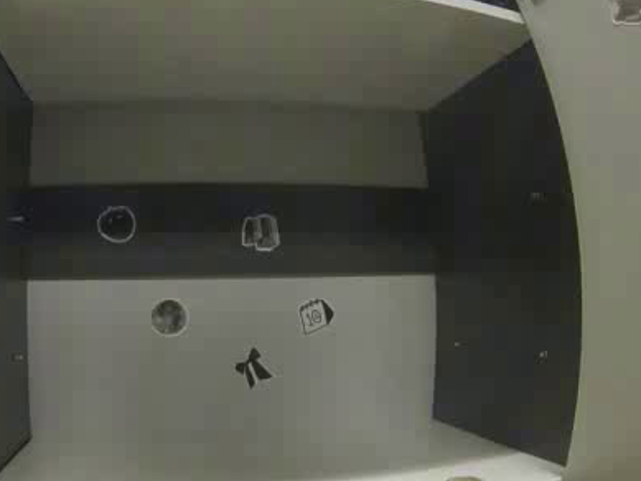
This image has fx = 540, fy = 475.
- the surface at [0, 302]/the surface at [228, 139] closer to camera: surface at [0, 302]
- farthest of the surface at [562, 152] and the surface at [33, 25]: surface at [562, 152]
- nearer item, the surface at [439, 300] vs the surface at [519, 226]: surface at [519, 226]
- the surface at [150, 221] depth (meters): 0.521
